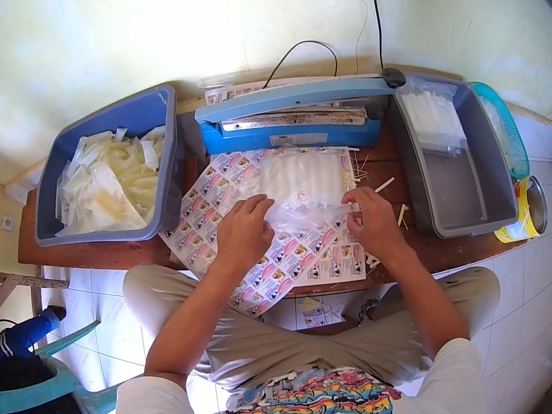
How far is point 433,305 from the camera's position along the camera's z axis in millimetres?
308

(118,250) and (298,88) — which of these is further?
(118,250)

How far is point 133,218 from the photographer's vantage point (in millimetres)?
439

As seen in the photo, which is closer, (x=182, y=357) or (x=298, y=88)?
(x=182, y=357)

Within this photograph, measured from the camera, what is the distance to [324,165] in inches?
19.29

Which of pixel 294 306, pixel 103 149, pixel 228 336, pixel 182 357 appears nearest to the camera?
pixel 182 357

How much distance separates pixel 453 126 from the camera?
43.0cm

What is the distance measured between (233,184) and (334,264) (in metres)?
0.277

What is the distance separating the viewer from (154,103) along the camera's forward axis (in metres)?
0.484

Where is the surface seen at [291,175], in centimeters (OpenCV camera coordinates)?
(3.2, -6.6, 48.9)

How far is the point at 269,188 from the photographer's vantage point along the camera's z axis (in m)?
0.481

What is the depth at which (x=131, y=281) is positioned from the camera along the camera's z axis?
1.160 ft

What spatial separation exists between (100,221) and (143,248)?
0.430ft

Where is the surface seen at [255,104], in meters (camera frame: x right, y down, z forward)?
(-0.034, -0.191, 0.410)

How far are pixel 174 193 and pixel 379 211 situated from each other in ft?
1.435

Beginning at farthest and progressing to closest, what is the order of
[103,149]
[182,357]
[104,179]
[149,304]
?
[103,149], [104,179], [149,304], [182,357]

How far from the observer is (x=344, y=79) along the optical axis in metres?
0.370

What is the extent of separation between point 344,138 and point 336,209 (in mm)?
157

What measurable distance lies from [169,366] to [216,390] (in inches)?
22.13

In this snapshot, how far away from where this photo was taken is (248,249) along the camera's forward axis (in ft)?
1.223

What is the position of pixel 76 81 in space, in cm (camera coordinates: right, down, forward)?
(-49.3, -33.3, 36.9)

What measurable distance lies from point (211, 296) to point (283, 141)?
1.130ft

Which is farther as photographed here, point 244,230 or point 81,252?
point 81,252
